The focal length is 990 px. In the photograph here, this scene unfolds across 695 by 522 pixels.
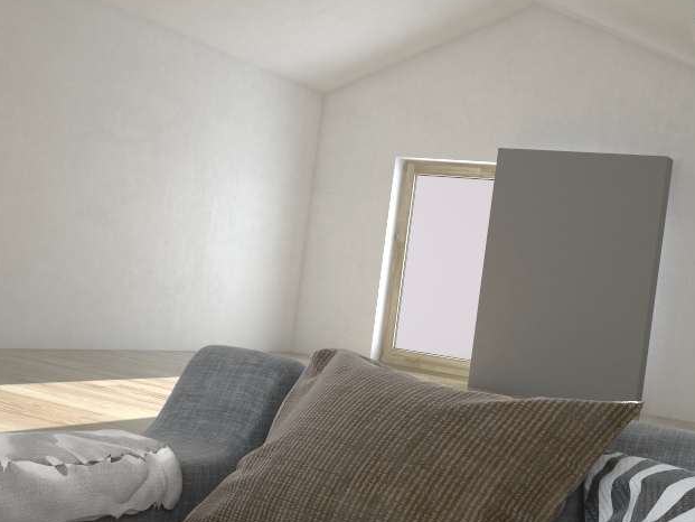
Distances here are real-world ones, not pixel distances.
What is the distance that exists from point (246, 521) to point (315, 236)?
9.42m

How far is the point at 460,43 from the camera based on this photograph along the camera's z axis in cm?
991

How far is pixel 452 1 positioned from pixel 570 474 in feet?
27.7

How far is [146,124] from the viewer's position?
8661mm

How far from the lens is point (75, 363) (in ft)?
23.8

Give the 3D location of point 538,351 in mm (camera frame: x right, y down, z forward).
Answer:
(1728, 812, 8835)

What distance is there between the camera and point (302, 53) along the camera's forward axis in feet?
31.7

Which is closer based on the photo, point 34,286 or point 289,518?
point 289,518

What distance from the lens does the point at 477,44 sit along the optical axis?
981 cm

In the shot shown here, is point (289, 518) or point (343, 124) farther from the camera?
point (343, 124)

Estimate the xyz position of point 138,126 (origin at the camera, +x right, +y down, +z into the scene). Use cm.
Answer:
(-174, -112, 859)

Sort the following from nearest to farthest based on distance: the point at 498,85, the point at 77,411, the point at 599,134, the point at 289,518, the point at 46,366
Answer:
1. the point at 289,518
2. the point at 77,411
3. the point at 46,366
4. the point at 599,134
5. the point at 498,85

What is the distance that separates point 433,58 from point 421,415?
30.0 feet

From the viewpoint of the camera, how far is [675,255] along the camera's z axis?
8548 mm

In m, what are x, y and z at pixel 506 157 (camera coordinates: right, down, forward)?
(1.48, -0.96, 9.18)

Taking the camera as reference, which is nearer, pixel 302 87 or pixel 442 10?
pixel 442 10

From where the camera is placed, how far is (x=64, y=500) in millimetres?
1216

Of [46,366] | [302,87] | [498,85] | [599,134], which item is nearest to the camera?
[46,366]

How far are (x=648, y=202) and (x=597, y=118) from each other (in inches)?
42.5

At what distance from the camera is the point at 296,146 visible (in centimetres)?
1042

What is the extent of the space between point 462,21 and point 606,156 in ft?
6.66

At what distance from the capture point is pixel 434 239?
33.2ft

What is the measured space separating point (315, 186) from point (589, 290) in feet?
11.2
